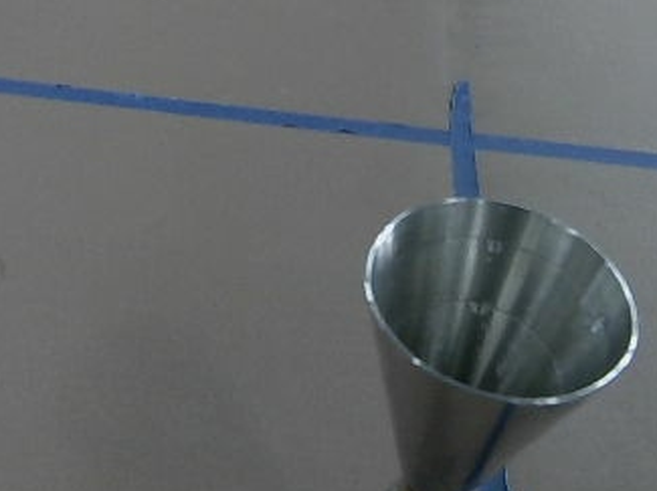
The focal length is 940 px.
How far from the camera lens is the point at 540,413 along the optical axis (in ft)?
0.508

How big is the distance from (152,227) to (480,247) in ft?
0.574

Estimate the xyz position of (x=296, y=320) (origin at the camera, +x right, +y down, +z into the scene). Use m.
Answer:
(-0.011, 0.024, 0.310)

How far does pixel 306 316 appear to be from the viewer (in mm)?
312

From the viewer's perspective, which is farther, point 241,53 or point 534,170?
point 241,53

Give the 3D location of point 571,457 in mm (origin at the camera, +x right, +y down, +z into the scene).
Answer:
(72, 63, 284)

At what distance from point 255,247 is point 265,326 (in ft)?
0.118

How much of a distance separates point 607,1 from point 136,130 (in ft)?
0.851

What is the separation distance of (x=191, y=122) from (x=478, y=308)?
0.215 metres

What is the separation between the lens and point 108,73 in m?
0.394

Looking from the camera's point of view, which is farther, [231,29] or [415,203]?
[231,29]

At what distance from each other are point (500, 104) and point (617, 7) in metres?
0.117

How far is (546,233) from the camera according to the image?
7.05 inches

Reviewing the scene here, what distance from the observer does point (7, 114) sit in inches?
14.50

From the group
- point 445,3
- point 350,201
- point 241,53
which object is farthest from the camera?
point 445,3

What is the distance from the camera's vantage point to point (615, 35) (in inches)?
18.02

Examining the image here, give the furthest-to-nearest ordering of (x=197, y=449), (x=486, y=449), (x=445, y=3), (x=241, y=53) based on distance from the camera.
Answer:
1. (x=445, y=3)
2. (x=241, y=53)
3. (x=197, y=449)
4. (x=486, y=449)

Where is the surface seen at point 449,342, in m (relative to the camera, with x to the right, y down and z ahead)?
(0.025, 0.020, 0.193)

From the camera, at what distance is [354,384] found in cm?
29.4

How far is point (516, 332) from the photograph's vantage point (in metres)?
0.187

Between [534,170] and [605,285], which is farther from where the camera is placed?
[534,170]

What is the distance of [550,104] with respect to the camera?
0.412 meters
